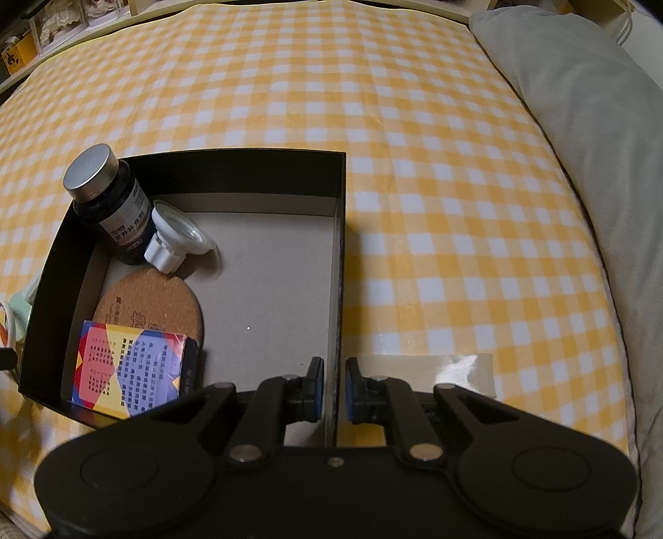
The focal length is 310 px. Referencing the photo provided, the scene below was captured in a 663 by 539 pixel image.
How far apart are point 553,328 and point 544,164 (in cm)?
21.0

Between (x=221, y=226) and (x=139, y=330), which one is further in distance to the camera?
(x=221, y=226)

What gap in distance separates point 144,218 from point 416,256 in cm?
20.2

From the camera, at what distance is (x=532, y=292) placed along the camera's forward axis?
0.758ft

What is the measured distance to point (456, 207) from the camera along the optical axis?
0.251 m

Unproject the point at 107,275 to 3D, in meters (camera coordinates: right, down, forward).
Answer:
(-0.183, -0.010, 0.197)

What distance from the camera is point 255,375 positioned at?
0.187 meters

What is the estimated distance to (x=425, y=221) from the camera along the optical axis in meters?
0.242

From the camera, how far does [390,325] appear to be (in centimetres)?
20.8

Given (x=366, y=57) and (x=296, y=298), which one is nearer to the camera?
(x=296, y=298)

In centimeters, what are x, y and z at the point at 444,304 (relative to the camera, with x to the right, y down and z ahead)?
(7.9, 1.3, 21.7)

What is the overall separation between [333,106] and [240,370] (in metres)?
0.262

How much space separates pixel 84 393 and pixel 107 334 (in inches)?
1.77

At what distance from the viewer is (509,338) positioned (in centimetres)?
21.3

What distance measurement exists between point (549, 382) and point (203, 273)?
0.939 feet

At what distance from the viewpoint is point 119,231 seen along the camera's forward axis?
0.551 ft

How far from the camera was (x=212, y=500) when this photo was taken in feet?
0.125

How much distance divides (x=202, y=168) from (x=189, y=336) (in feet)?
0.370

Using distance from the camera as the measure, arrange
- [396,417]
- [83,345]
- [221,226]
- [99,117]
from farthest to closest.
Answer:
[99,117] > [221,226] > [83,345] > [396,417]

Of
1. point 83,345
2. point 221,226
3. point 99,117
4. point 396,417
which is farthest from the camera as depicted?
point 99,117

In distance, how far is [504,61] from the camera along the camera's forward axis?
32.0 cm

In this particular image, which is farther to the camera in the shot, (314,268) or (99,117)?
(99,117)

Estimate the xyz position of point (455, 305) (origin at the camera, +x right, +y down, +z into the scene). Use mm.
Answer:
(88, 13, 218)
